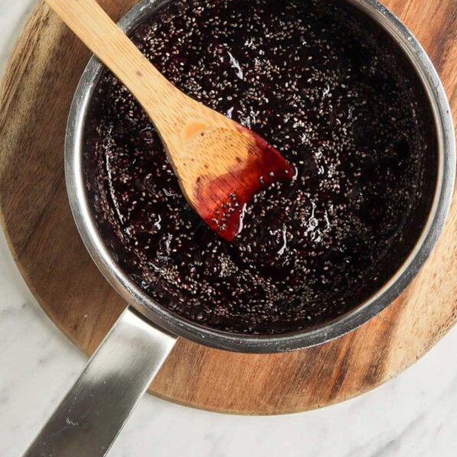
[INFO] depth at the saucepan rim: 47cm.
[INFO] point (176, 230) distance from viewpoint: 50cm.
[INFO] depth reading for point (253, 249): 50cm.
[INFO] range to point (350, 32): 50cm.
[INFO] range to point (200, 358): 51cm.
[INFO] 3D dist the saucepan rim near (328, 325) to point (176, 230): 8cm.
